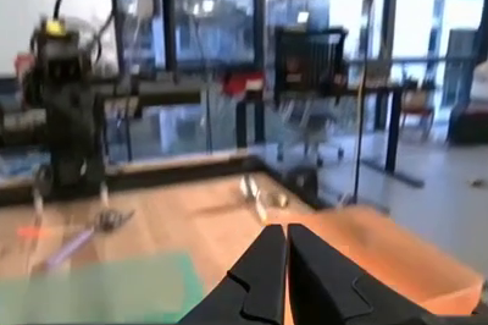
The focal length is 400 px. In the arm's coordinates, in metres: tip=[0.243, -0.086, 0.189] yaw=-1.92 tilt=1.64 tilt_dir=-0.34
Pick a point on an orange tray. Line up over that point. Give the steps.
Orange tray: pixel (410, 265)
Going straight down, the gripper lands: below the picture
Offset right in the picture: about 0.160 m
Offset up in the picture: about 0.277 m
Picture right, in the arm's axes = (cos(yaw), sin(yaw)) = (cos(-1.92), sin(-1.92)) = (-0.342, -0.940)
Picture up, in the arm's axes = (-sin(yaw), cos(yaw)) = (0.940, -0.342)
Move = offset right * picture right + offset up * picture up = 0.160 * (-0.342, -0.940) + 0.277 * (0.940, -0.342) = (0.206, -0.245) m
New position = tip + move = (0.243, -0.086) + (0.206, -0.245) = (0.449, -0.331) m
Distance to move = sqrt(0.206^2 + (-0.245)^2) = 0.320 m
Lined up before the move (within 0.02 m)? 0.320 >= 0.02, so no
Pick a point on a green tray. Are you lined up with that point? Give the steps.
Green tray: pixel (142, 290)
Going straight down, the gripper lands: below the picture
Offset right in the picture: about -0.117 m
Offset up in the picture: about 0.238 m
Picture right, in the arm's axes = (cos(yaw), sin(yaw)) = (cos(-1.92), sin(-1.92)) = (-0.342, -0.940)
Picture up, in the arm's axes = (-sin(yaw), cos(yaw)) = (0.940, -0.342)
Move = offset right * picture right + offset up * picture up = -0.117 * (-0.342, -0.940) + 0.238 * (0.940, -0.342) = (0.264, 0.029) m
New position = tip + move = (0.243, -0.086) + (0.264, 0.029) = (0.507, -0.057) m
Distance to move = sqrt(0.264^2 + 0.029^2) = 0.266 m
Lined up (within 0.02 m)? 0.266 >= 0.02, so no
